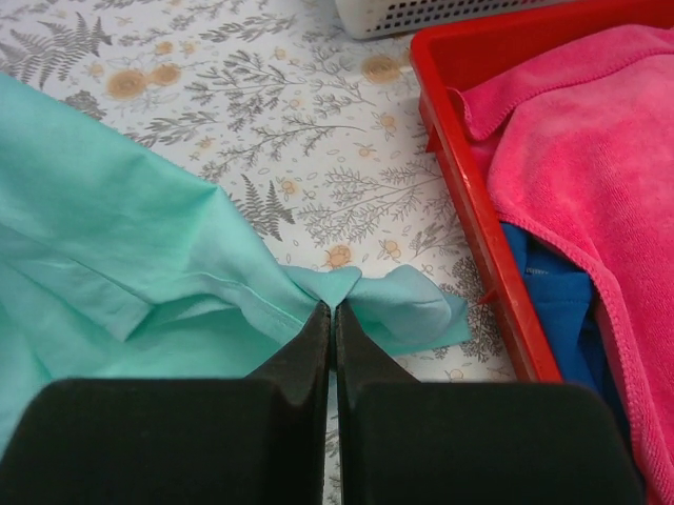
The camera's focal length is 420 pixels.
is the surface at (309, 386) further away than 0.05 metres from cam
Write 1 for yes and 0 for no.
1
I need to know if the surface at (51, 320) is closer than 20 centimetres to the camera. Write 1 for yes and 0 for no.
0
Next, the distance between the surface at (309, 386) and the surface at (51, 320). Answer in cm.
27.7 centimetres.
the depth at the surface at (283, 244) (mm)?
355 millimetres.
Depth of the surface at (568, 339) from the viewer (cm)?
23.7 centimetres.
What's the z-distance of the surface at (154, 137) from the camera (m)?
0.398 metres.
